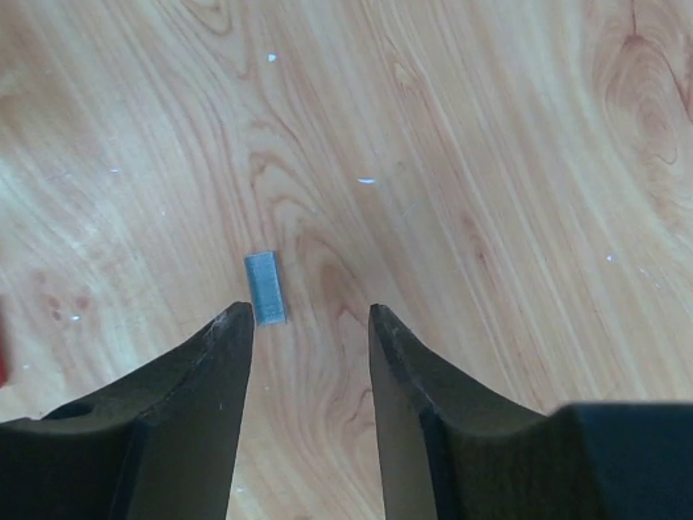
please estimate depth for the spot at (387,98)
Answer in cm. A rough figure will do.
22 centimeters
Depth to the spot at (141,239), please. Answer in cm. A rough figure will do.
21 centimeters
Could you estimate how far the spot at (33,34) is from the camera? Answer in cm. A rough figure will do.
19 centimeters
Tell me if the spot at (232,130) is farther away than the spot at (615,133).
nope
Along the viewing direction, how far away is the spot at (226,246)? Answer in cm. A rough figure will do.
22 centimeters
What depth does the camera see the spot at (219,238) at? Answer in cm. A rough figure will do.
22 centimeters
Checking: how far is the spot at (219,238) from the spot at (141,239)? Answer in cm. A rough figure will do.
3 centimeters
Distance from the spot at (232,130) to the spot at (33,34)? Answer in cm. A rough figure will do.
8 centimeters
